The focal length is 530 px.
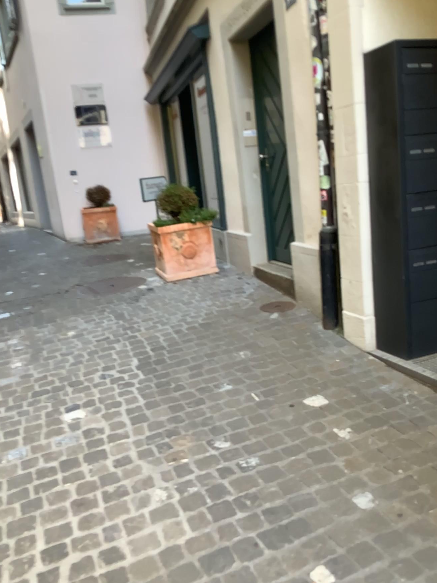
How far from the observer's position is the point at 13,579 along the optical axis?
177cm

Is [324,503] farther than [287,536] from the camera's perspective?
Yes

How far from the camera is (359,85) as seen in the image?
287 cm

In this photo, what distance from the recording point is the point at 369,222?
3001mm

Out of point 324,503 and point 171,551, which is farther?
point 324,503

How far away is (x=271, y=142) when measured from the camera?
15.8 ft

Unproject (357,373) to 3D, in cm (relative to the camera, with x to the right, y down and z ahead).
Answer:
(78, 46, 295)

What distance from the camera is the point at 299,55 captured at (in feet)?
11.1

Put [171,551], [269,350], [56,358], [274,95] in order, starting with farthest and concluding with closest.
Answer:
[274,95] → [56,358] → [269,350] → [171,551]

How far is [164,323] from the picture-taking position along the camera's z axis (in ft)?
13.4

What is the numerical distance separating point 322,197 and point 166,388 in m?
1.61

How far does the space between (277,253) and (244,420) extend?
2530 millimetres

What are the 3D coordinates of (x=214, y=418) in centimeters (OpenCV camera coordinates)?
(-2, 64, 265)

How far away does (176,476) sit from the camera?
87.0 inches

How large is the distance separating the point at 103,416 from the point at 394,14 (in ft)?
8.81

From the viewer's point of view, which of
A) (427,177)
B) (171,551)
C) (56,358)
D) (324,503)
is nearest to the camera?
(171,551)

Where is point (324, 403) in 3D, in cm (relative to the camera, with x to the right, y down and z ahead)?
(54, 57, 267)

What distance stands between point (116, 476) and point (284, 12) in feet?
9.85

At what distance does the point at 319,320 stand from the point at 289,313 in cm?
30

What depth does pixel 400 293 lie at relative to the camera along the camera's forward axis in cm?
295

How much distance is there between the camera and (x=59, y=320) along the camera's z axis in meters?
4.42

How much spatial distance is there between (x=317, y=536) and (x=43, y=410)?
1.69m

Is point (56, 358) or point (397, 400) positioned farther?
point (56, 358)
